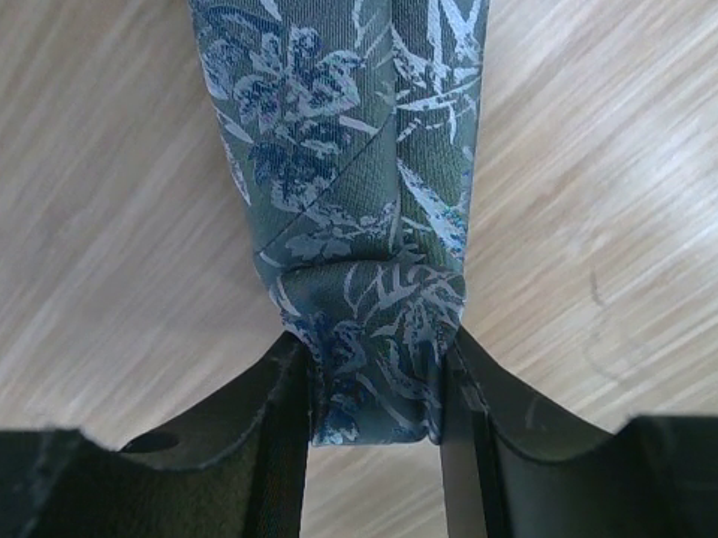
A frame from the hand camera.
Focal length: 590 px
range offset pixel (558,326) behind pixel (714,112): 46 millimeters.
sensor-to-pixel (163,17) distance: 99 millimeters.
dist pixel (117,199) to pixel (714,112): 129 millimeters.
